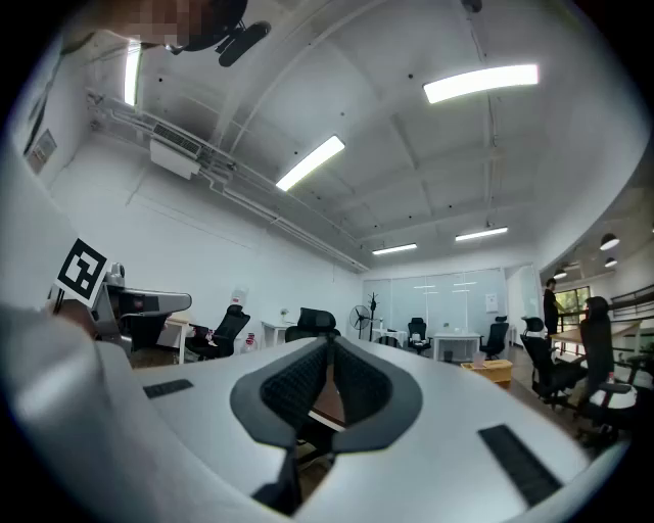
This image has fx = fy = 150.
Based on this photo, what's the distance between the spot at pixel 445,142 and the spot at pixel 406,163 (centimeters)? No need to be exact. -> 80 cm.
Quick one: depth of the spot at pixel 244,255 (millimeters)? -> 2759 mm.
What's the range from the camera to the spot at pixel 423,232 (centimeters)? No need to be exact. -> 410 cm.
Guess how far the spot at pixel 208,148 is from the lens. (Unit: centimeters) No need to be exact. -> 173 cm.
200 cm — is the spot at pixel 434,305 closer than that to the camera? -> No.
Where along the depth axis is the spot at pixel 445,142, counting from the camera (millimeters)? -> 1814 mm.
